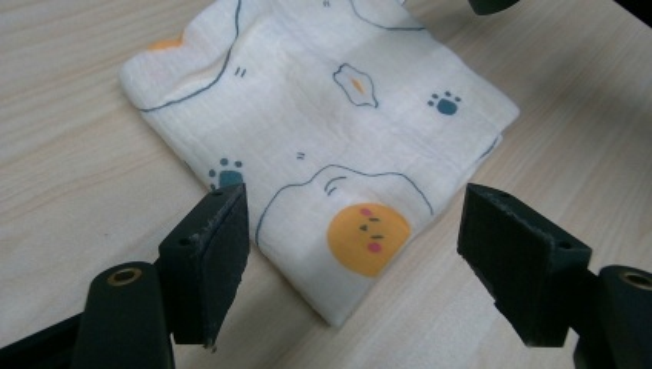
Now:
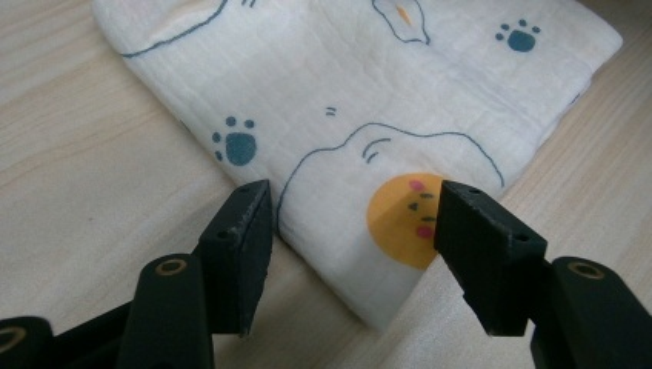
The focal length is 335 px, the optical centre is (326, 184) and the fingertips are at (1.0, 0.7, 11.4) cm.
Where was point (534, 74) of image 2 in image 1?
[456, 131]
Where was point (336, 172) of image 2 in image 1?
[303, 201]
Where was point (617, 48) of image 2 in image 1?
[516, 116]
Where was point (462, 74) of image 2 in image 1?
[401, 130]
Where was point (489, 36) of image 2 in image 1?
[423, 102]
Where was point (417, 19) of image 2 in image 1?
[368, 89]
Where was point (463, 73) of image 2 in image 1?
[402, 129]
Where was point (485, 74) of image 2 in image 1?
[419, 130]
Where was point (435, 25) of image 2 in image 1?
[382, 94]
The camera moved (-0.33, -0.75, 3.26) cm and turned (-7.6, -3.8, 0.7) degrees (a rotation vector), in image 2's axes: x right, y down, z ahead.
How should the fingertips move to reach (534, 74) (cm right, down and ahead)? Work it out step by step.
In image 1: (456, 131)
Lens distortion: small
Corrected for the turn = (456, 131) rotated by (7.6, 3.8, -0.7) degrees = (486, 80)
Parallax in x = 486 - 534 = -48 px
Pixels from centre = 486 - 326 = 160 px
Depth = (focal length * move right - pixels from centre * move ahead) / parallax = (335 * (-0.33) - 160 * 3.26) / (-48) = (-110.55 - 521.6) / (-48) = -632.15 / (-48) = 13.2 cm
Right of the camera = (x - centre x) * depth / focal length = (534 - 326) * 13.2 / 335 = 8.2 cm
Down from the camera = (y - centre y) * depth / focal length = (74 - 184) * 13.2 / 335 = -4.3 cm
Offset = (right, down, depth) - fingertips = (8.2, -4.3, 13.2) - (1.0, 0.7, 11.4) = (7.2, -5.0, 1.8) cm
Between the fingers? no
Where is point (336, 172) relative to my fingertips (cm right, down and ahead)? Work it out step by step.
In image 1: (303, 201)
Lens distortion: small
Corrected for the turn = (303, 201) rotated by (7.6, 3.8, -0.7) degrees = (325, 157)
Parallax in y = 157 - 172 = -15 px
Pixels from centre = 157 - 184 = -27 px
Depth = (focal length * move down - pixels from centre * move ahead) / parallax = (335 * (-0.75) - (-27) * 3.26) / (-15) = (-251.25 - (-88.02)) / (-15) = -163.23 / (-15) = 10.9 cm
Right of the camera = (x - centre x) * depth / focal length = (336 - 326) * 10.9 / 335 = 0.3 cm
Down from the camera = (y - centre y) * depth / focal length = (172 - 184) * 10.9 / 335 = -0.4 cm
Offset = (right, down, depth) - fingertips = (0.3, -0.4, 10.9) - (1.0, 0.7, 11.4) = (-0.7, -1.1, -0.5) cm
Between the fingers? maybe
